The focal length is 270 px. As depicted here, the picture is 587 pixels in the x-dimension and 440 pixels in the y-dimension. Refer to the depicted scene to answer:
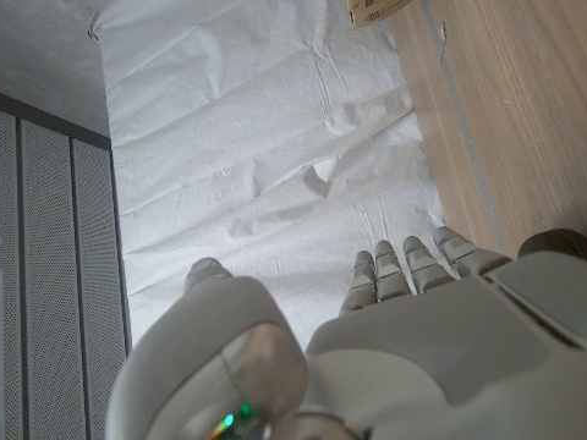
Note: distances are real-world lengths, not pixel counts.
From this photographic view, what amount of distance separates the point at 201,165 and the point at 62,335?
102.7 centimetres

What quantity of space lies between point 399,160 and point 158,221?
0.655m

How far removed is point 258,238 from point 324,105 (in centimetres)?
33.3

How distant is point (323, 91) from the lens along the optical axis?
65.9 centimetres

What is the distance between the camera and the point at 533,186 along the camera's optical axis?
170 millimetres

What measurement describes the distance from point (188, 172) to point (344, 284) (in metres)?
0.508

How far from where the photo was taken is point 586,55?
107mm

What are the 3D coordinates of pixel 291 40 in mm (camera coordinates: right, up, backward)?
(1, 414, -709)

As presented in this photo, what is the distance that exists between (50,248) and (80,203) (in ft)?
0.779

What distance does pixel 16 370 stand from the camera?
1.087 metres

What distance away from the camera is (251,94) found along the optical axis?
2.402ft

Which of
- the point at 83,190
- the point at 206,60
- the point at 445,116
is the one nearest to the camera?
the point at 445,116

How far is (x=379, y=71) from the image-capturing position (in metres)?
0.616

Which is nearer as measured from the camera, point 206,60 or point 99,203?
point 206,60

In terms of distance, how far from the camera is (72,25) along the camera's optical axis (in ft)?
3.492

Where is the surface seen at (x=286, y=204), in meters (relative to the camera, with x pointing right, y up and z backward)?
(-0.012, 0.032, -0.640)

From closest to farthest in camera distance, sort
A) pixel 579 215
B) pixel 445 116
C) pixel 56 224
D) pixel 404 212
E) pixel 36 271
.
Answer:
1. pixel 579 215
2. pixel 445 116
3. pixel 404 212
4. pixel 36 271
5. pixel 56 224

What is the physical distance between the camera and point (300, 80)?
679 millimetres

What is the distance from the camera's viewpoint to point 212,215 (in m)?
0.738

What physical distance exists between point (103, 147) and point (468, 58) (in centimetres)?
182.0

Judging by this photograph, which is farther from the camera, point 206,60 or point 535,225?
point 206,60

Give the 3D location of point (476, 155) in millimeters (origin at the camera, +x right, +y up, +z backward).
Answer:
(192, 62, -268)

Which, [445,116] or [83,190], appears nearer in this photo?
[445,116]
